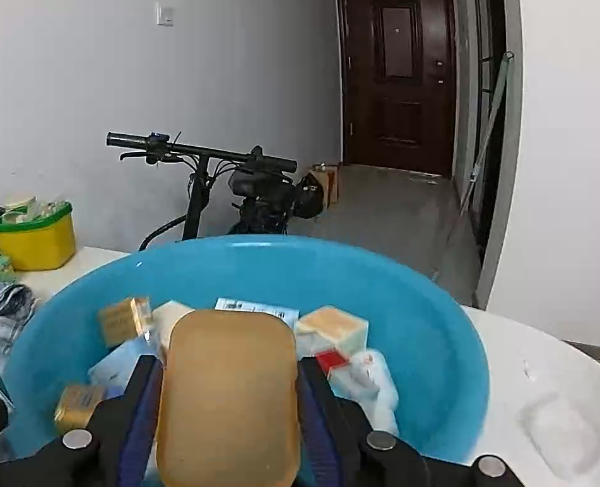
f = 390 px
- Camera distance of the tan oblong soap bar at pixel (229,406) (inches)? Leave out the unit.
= 3.9
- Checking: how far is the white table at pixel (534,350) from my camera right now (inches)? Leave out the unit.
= 15.4
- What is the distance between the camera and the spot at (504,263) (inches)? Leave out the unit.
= 54.9
